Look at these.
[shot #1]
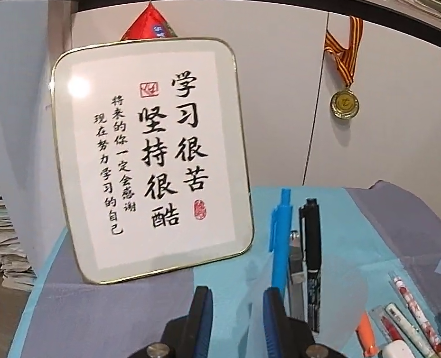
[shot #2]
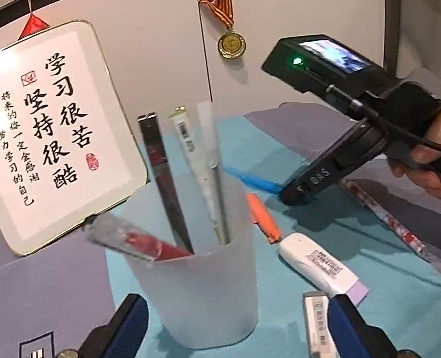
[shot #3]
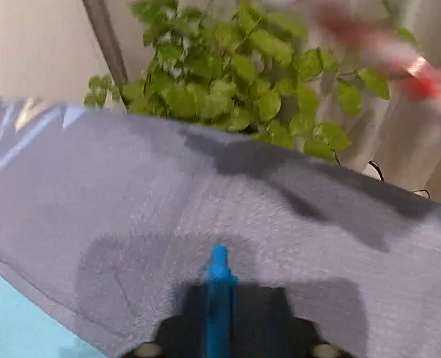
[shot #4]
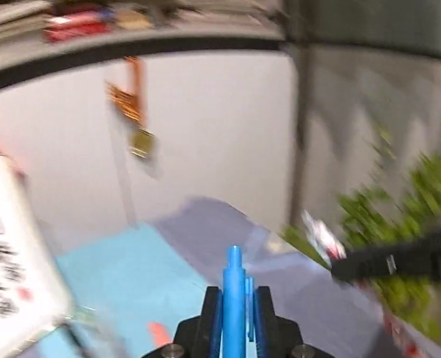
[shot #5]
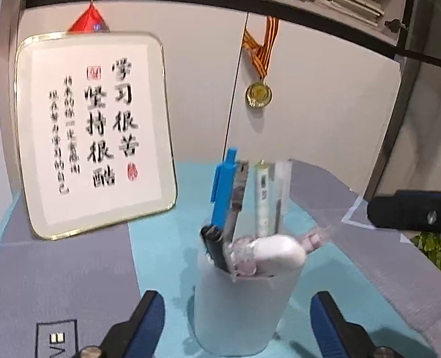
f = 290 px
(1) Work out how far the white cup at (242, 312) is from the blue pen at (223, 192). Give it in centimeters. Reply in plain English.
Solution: Looks like 8.1 cm.
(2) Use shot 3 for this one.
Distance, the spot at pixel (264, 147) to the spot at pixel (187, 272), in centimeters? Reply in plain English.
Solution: About 8.6 cm apart.
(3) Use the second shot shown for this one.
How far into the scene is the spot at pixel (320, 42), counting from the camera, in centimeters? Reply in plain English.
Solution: Around 19.9 cm.
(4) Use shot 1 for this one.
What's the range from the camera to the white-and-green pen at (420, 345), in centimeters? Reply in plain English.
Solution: Depth: 19.1 cm.
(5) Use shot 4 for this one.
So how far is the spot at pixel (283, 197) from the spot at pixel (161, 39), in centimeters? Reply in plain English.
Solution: roughly 65.2 cm
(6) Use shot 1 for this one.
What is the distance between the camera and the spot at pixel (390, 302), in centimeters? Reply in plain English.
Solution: The depth is 24.8 cm.
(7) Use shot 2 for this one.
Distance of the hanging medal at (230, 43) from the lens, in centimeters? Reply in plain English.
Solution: The hanging medal at (230, 43) sits about 60.0 cm away.
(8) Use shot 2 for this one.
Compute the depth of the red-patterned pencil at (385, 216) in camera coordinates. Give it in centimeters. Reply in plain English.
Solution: Somewhere near 24.7 cm.
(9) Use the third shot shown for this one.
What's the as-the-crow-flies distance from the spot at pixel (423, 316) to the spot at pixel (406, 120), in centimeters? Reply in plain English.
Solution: roughly 60.8 cm
